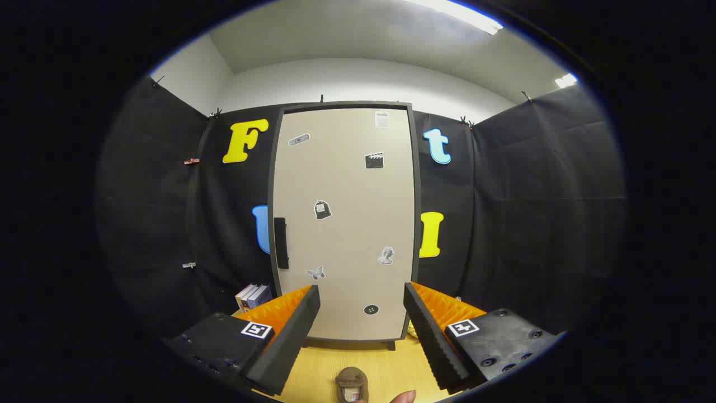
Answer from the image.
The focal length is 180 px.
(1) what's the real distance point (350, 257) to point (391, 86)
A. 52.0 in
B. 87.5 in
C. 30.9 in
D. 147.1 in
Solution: A
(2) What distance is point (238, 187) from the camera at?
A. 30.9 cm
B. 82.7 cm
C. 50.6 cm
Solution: B
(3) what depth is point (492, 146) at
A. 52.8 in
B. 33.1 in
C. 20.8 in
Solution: B
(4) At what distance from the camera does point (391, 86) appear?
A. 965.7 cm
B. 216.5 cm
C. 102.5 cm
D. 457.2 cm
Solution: C
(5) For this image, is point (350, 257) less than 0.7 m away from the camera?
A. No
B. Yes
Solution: B
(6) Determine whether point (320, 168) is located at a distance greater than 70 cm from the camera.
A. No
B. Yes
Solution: A
